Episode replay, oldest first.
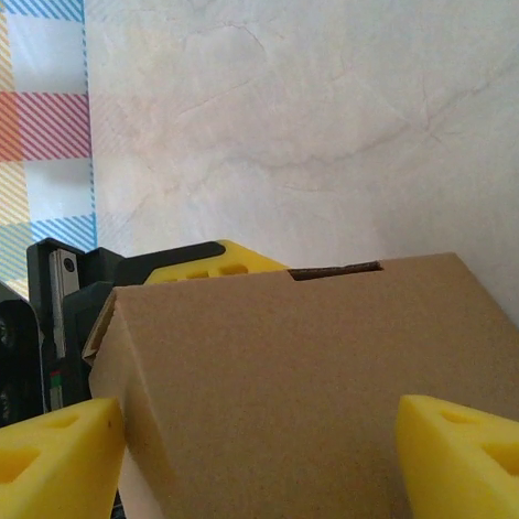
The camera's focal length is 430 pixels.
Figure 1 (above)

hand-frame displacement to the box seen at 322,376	Right 1.5 centimeters, then up 0.1 centimeters, then forward 1.3 centimeters.
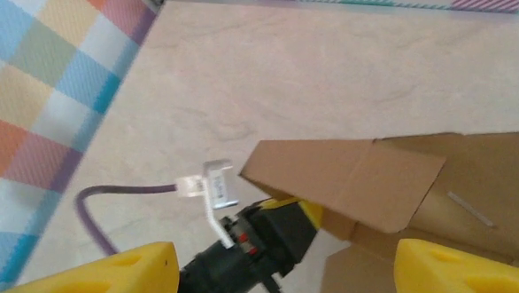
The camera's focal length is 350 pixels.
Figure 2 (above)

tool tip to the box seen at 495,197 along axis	5.2 centimeters.
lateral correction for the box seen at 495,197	Right 9.1 centimeters.
